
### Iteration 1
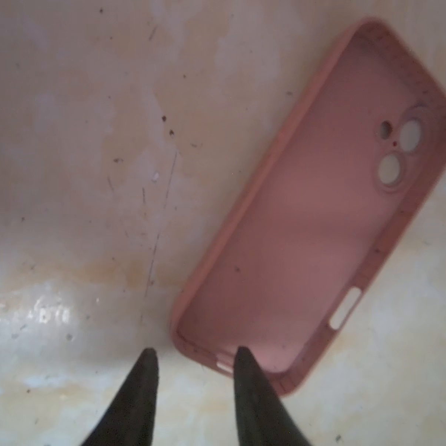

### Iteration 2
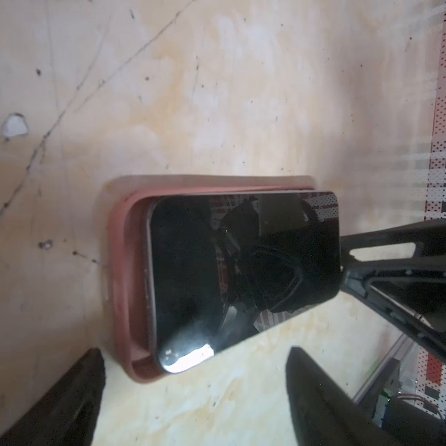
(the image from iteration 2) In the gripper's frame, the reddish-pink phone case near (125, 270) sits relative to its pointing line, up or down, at 2.6 cm up.
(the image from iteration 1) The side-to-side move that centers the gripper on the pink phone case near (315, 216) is 5.7 cm right.
